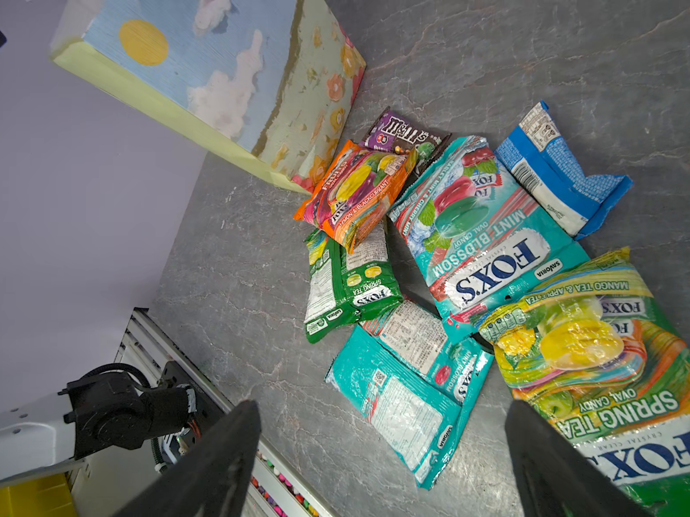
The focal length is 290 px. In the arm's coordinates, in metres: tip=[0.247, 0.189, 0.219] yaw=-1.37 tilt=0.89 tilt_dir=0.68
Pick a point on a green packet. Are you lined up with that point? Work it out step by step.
Green packet: at (355, 289)
Spot straight below the gripper: (493, 376)
Error right in the image ~ -0.122 m
Error up in the image ~ 0.077 m
Image right, in the arm's axes = (cos(yaw), sin(yaw)) = (cos(-1.37), sin(-1.37)) = (0.199, -0.980)
Image up, in the arm's axes = (-sin(yaw), cos(yaw)) = (0.980, 0.199)
Move = error right * image right + error up * image up = -0.122 * (0.199, -0.980) + 0.077 * (0.980, 0.199) = (0.051, 0.135) m
Goal = tip + move = (0.247, 0.189) + (0.051, 0.135) = (0.298, 0.324) m
Distance to move = sqrt(0.051**2 + 0.135**2) = 0.144 m
Lined up (within 0.02 m)? 0.144 >= 0.02, so no
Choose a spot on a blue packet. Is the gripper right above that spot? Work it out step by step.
Blue packet: at (578, 199)
Spot straight below the gripper: (493, 376)
Error right in the image ~ 0.084 m
Error up in the image ~ 0.133 m
Image right, in the arm's axes = (cos(yaw), sin(yaw)) = (cos(-1.37), sin(-1.37)) = (0.199, -0.980)
Image up, in the arm's axes = (-sin(yaw), cos(yaw)) = (0.980, 0.199)
Move = error right * image right + error up * image up = 0.084 * (0.199, -0.980) + 0.133 * (0.980, 0.199) = (0.147, -0.056) m
Goal = tip + move = (0.247, 0.189) + (0.147, -0.056) = (0.394, 0.133) m
Distance to move = sqrt(0.147**2 + (-0.056)**2) = 0.157 m
Lined up (within 0.02 m)? 0.157 >= 0.02, so no
